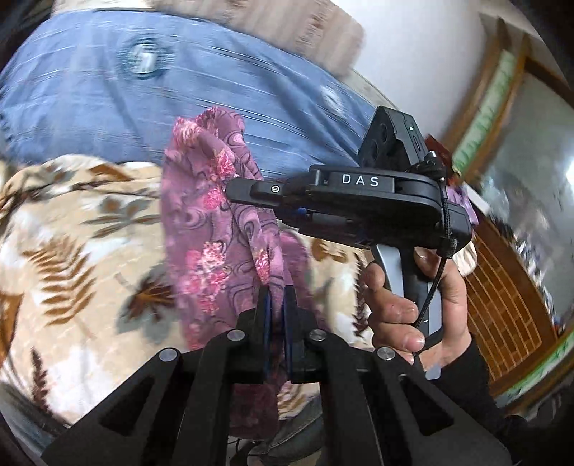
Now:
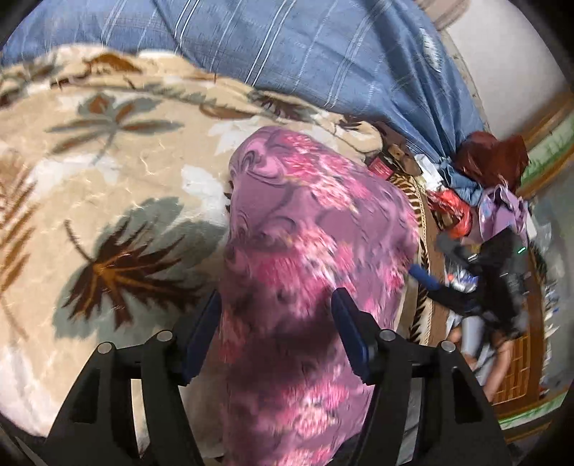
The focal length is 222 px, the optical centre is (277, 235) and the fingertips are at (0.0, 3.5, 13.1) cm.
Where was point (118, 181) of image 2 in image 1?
[143, 251]
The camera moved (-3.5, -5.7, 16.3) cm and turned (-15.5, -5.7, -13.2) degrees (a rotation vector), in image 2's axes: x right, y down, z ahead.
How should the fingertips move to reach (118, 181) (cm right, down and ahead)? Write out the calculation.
In image 1: (143, 251)
Lens distortion: significant, but it mostly cancels in the depth
Without the rotation = (143, 251) rotated by (15.5, 5.7, 13.2) degrees = (174, 163)
Shift in x = 174 - 118 = 56 px
Pixels from centre = 174 - 277 = -103 px
Depth = (focal length × move right - pixels from centre × move ahead) / shift = (222 × (-3.5) - (-103) × 16.3) / 56 = (-777 - (-1678.9)) / 56 = 901.9 / 56 = 16.1 cm
Right of the camera ≈ -14.6 cm
Down from the camera ≈ -5.0 cm
From the fingertips = (right, down, depth) - fingertips = (-14.6, -5.0, 16.1) - (0.0, 3.5, 13.1) = (-14.6, -8.5, 3.0) cm
Between the fingers? no
